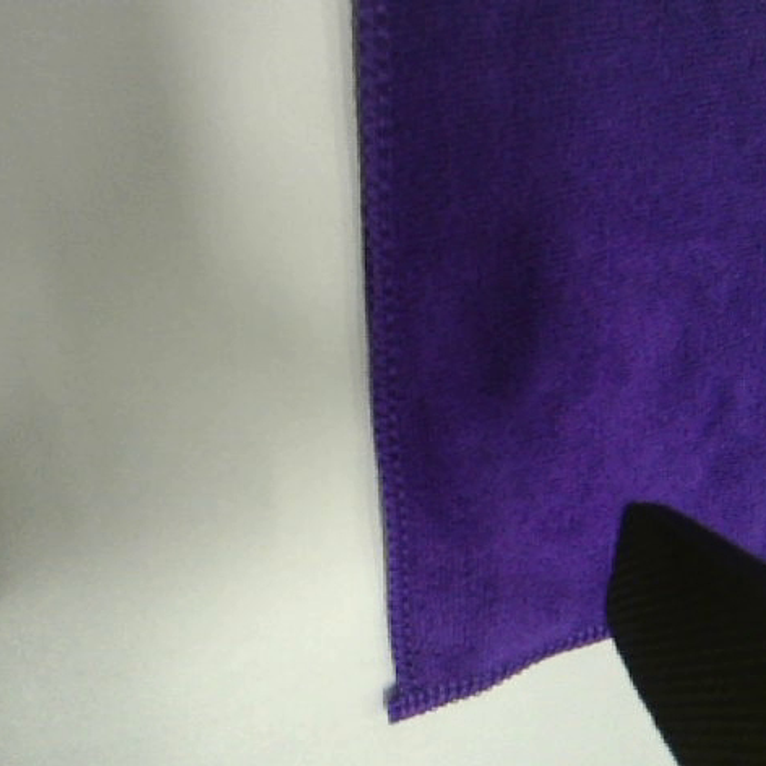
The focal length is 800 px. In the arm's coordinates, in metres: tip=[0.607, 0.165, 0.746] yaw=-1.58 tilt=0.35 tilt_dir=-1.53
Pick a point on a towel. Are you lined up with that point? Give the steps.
Towel: pixel (570, 310)
Going straight down, the gripper lands at: (250, 499)
Gap right in the picture ~ 0.063 m
Gap up in the picture ~ 0.030 m
Picture right, in the arm's axes = (cos(yaw), sin(yaw)) = (cos(-1.58), sin(-1.58)) = (-0.009, -1.000)
Picture up, in the arm's axes = (-sin(yaw), cos(yaw)) = (1.000, -0.009)
Move = gap right * picture right + gap up * picture up = 0.063 * (-0.009, -1.000) + 0.030 * (1.000, -0.009) = (0.029, -0.063) m
Target = tip + move = (0.607, 0.165) + (0.029, -0.063) = (0.636, 0.102) m
Length of the move = sqrt(0.029**2 + (-0.063)**2) = 0.069 m
Lined up (within 0.02 m)? 0.069 >= 0.02, so no
